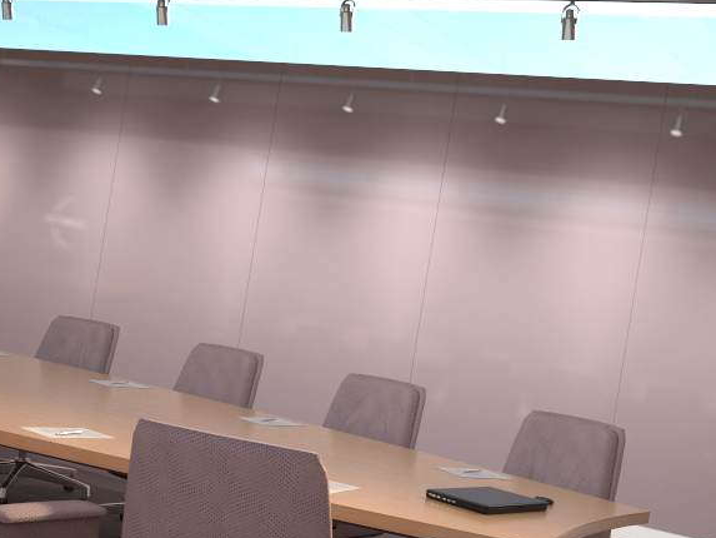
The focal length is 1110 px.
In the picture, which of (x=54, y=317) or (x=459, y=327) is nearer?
(x=459, y=327)

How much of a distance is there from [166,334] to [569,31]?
14.5 ft

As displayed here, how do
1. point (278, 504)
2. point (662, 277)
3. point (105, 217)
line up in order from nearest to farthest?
1. point (278, 504)
2. point (662, 277)
3. point (105, 217)

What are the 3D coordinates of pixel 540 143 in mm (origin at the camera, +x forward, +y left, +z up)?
(7702, -1273, 876)

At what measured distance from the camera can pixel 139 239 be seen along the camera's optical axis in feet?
31.0

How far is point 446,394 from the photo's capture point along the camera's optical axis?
786cm

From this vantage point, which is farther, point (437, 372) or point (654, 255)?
point (437, 372)

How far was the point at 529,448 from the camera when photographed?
455 cm

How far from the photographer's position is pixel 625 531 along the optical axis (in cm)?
711

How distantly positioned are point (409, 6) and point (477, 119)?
1319mm

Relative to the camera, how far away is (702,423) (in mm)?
6921

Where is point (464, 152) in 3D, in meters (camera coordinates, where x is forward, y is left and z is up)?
(8.00, -0.77, 0.84)

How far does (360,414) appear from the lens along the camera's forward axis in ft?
16.6

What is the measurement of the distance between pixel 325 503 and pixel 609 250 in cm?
527

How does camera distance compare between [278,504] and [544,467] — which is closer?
[278,504]

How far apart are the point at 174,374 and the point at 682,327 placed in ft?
13.7

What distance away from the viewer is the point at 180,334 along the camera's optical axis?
9123 mm

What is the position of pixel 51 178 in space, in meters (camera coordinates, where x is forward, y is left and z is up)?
(10.02, 2.67, 0.79)

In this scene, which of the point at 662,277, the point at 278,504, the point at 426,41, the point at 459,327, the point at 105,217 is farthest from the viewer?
the point at 105,217

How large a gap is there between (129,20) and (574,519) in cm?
803

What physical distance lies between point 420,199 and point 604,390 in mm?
1969

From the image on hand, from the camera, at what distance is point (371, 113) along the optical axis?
27.6 ft

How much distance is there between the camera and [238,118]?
9.06 metres
